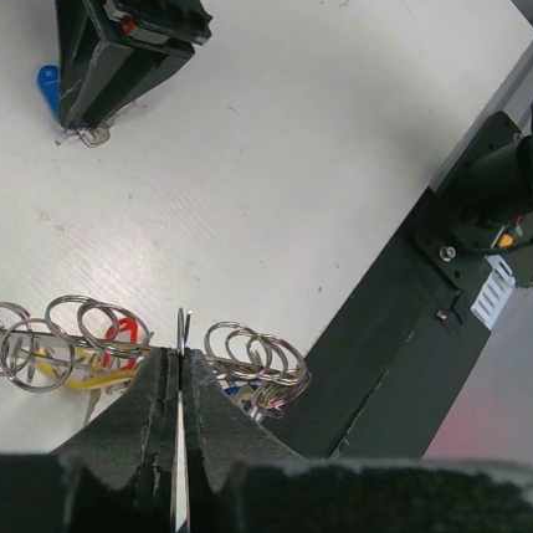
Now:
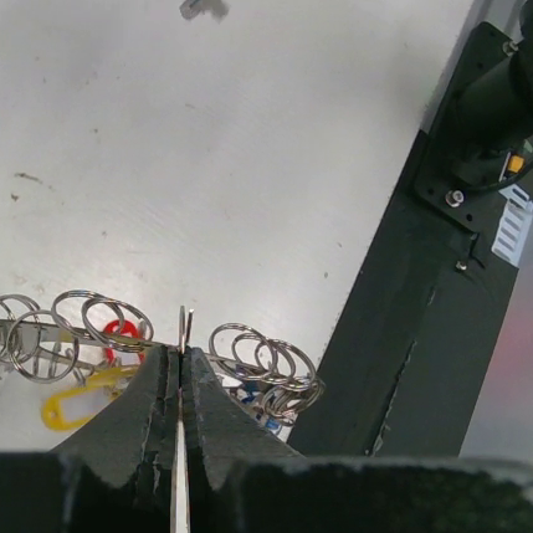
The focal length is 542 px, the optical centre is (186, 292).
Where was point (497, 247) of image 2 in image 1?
[476, 308]
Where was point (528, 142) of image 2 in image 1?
[520, 226]
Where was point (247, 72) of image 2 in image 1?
[287, 95]
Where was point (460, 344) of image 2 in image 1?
[426, 385]
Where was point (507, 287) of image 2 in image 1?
[478, 345]
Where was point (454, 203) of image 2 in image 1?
[446, 257]
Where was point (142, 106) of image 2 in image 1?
[188, 97]
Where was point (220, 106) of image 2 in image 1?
[257, 116]
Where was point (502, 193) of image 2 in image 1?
[490, 261]
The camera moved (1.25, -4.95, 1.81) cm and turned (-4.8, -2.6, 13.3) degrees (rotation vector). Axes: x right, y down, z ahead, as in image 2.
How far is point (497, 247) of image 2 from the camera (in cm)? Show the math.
Same point in image 1: (476, 308)
Lens distortion: small
Without the rotation = (476, 308) rotated by (4.8, 2.6, -13.3) degrees = (501, 190)
Disparity in y = 190 - 247 = -57 px
Pixels from centre = 190 - 292 = -102 px
Depth = (focal length * move down - pixels from centre * move ahead) / disparity = (542 * (-4.95) - (-102) * 1.81) / (-57) = (-2682.9 - (-184.62)) / (-57) = -2498.28 / (-57) = 43.8 cm
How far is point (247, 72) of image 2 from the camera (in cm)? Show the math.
Same point in image 1: (287, 95)
Lens distortion: small
Without the rotation = (287, 95) rotated by (4.8, 2.6, -13.3) degrees = (261, 18)
Disparity in y = 18 - 72 = -54 px
Pixels from centre = 18 - 292 = -274 px
Depth = (focal length * move down - pixels from centre * move ahead) / disparity = (542 * (-4.95) - (-274) * 1.81) / (-54) = (-2682.9 - (-495.94)) / (-54) = -2186.96 / (-54) = 40.5 cm
